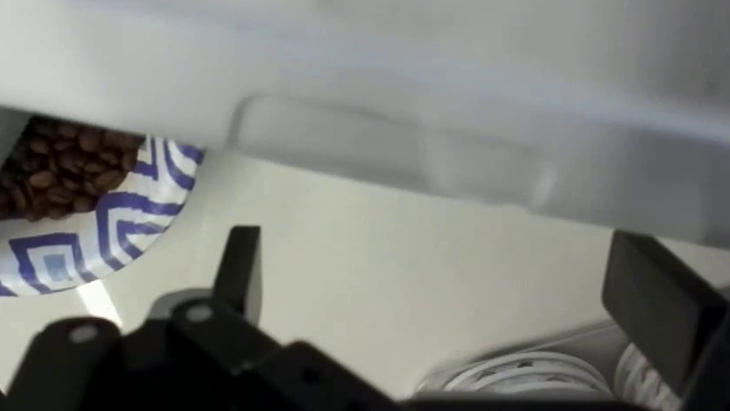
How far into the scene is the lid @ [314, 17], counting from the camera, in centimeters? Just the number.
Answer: 10.5
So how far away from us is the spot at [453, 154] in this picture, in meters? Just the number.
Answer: 0.117
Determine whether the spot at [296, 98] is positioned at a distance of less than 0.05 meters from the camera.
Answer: No.
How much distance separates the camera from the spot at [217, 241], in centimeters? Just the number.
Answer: 27.5
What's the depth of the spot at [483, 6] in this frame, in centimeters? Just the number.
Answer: 10.7
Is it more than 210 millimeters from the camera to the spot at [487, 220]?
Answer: Yes.
